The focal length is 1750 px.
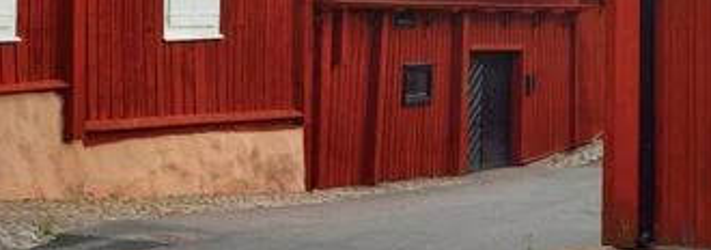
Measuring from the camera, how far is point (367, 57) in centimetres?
2228

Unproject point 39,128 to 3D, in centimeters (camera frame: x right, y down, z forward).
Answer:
(-319, 3, 1763)

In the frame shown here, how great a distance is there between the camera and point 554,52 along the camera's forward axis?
88.5 ft

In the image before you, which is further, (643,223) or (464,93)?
(464,93)

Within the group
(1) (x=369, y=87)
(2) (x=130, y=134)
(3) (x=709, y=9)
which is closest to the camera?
(3) (x=709, y=9)

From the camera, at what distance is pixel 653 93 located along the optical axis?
11936 millimetres

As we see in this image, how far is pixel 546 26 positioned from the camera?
26484 millimetres

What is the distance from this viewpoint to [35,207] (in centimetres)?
1687

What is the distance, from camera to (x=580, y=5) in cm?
2707

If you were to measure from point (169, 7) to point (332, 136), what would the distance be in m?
3.42

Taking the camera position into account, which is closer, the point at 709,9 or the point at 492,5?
the point at 709,9

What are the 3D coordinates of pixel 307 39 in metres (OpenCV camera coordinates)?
(-0.58, -1.02, 20.98)

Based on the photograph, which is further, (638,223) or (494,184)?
(494,184)

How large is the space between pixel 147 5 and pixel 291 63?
2.62m

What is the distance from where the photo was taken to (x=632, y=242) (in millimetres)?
12067

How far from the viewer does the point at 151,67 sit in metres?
19.1

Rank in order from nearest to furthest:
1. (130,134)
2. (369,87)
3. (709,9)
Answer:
1. (709,9)
2. (130,134)
3. (369,87)

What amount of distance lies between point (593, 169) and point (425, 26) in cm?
412

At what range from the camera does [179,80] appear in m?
19.5

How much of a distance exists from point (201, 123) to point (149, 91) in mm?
877

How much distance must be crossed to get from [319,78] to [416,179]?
282cm

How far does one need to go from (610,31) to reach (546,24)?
14488mm

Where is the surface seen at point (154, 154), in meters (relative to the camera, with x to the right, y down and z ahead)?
(-2.21, 0.32, 19.16)
